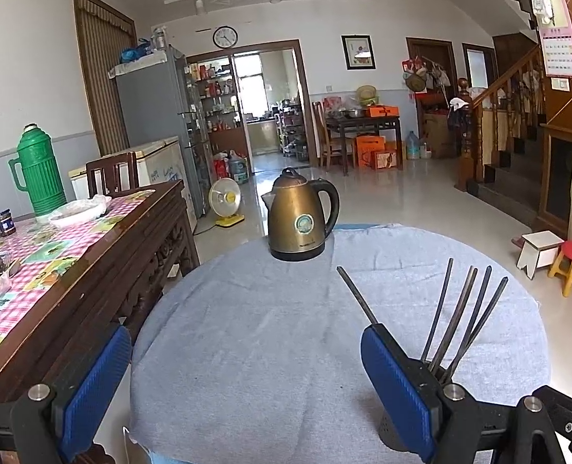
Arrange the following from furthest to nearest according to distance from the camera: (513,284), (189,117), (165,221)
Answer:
(189,117)
(165,221)
(513,284)

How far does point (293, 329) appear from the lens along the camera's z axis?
1.935 ft

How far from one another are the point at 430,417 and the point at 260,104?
17.018 ft

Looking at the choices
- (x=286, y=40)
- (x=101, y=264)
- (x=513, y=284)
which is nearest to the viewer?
(x=101, y=264)

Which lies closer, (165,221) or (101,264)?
(101,264)

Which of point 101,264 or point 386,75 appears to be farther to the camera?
point 386,75

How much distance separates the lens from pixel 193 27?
12.950 feet

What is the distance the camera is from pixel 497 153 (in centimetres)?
288.8

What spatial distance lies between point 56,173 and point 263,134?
4.41 meters

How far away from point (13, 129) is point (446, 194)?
3.77 m

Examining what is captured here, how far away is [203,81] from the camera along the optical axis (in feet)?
14.31

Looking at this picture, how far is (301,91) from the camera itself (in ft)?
15.01

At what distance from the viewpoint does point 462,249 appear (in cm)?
78.9

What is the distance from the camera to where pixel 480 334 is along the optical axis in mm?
489

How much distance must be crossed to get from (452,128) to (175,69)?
299.2 cm

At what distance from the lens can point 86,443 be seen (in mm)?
60

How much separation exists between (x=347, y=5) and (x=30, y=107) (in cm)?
468.1

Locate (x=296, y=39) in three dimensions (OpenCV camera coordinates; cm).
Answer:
(25.3, -296.4, 421.1)

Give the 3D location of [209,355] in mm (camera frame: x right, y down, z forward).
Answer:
(-137, 228, 539)

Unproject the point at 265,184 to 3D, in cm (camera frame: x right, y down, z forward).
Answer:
(-26.3, -62.6, 415.2)

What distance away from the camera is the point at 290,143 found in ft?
16.64

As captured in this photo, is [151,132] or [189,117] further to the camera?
[189,117]

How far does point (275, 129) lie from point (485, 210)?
11.452 feet
